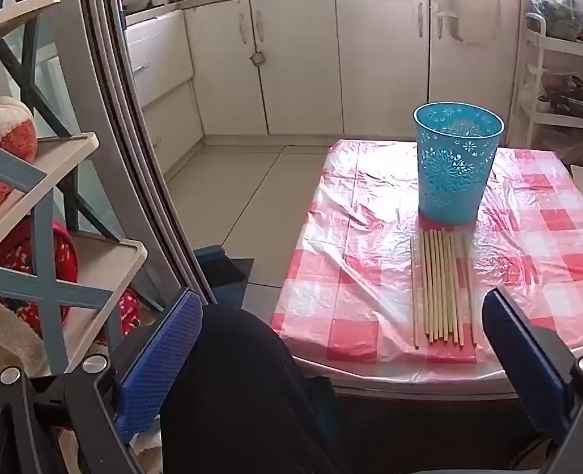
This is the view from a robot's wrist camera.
Please identify which of the red-and-white checked cloth at (558, 255) and point (337, 190) is nearest the camera. Answer in a sentence.
It looks like the red-and-white checked cloth at (558, 255) is nearer.
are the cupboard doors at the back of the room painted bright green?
no, the cupboard doors at the back are white or off-white.
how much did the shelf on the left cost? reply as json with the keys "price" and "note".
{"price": null, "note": "can't tell the price from a photo"}
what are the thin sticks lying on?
the checked tablecloth
